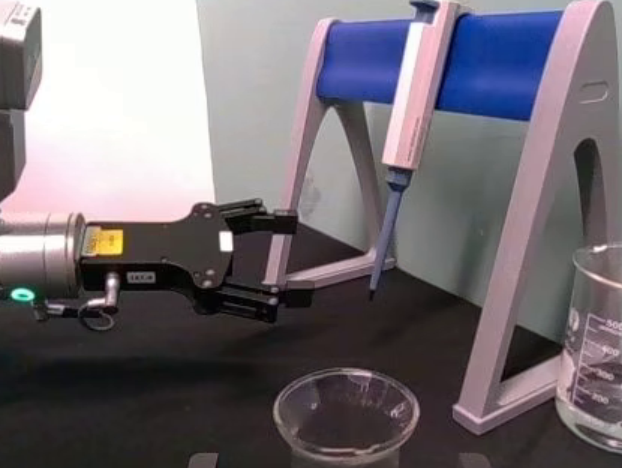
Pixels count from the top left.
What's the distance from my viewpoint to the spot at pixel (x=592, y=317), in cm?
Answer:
I'd say 36.3 centimetres.
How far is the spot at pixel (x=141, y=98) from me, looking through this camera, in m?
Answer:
Close to 1.050 metres.
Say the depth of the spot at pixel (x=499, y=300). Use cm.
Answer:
38.4 centimetres.
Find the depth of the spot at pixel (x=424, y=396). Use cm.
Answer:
Its depth is about 44.0 centimetres.
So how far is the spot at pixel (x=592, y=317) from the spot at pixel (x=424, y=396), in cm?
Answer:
Close to 13.8 centimetres.
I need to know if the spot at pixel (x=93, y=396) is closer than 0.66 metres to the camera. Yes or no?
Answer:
Yes
